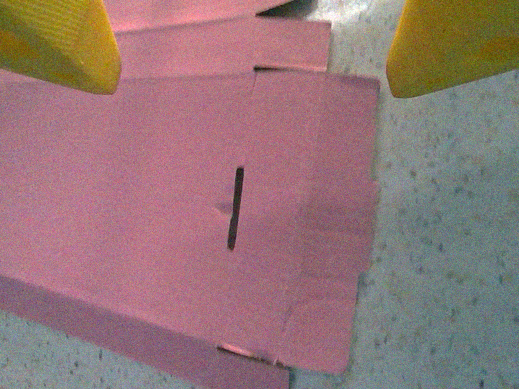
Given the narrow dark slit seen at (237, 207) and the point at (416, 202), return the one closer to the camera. The point at (416, 202).
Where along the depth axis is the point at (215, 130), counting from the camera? 0.165 m.
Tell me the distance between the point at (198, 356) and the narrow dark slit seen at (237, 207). 0.078 m.
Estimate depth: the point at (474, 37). 0.060 m.
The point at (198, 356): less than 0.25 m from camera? Yes.
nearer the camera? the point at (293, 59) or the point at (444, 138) The point at (444, 138).
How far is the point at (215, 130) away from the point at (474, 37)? 0.123 m.
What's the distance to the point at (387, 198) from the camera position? 0.133 m.
